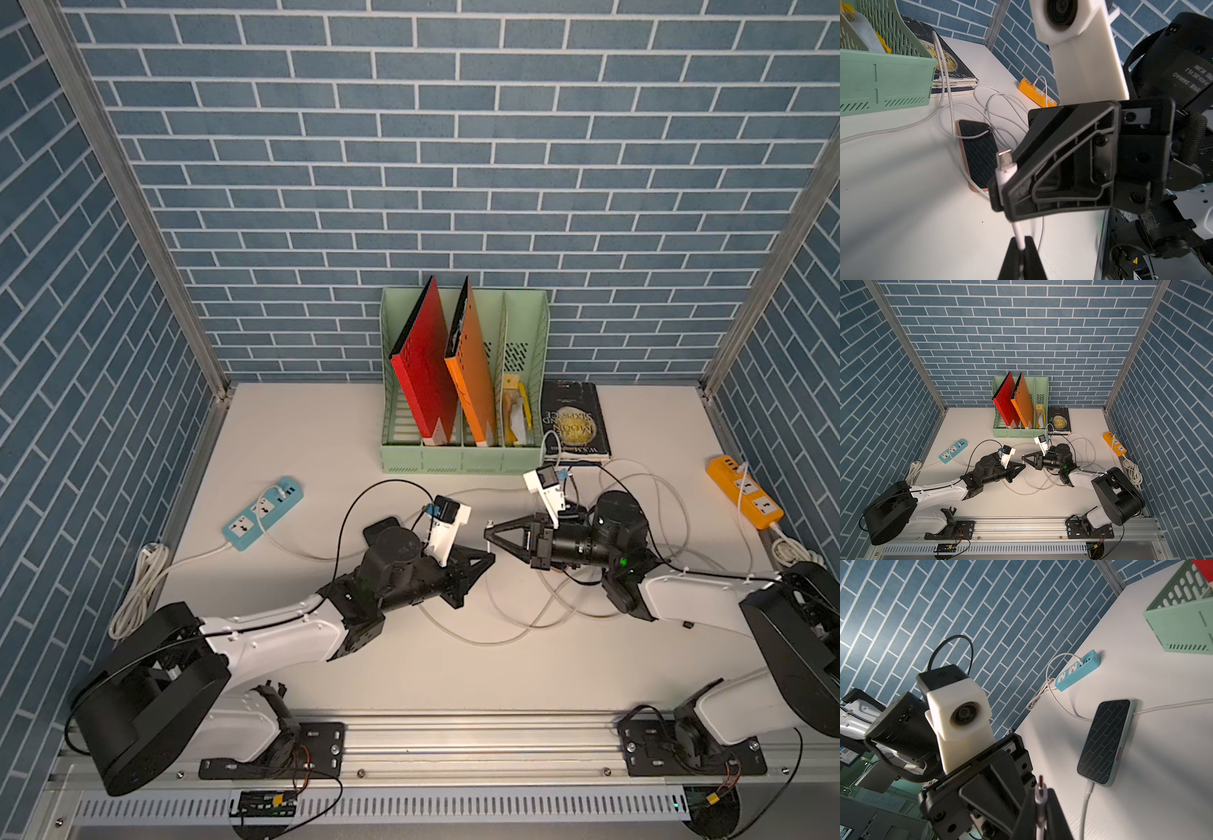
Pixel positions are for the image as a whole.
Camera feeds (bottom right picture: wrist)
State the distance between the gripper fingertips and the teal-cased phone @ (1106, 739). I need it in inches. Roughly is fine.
9 inches.

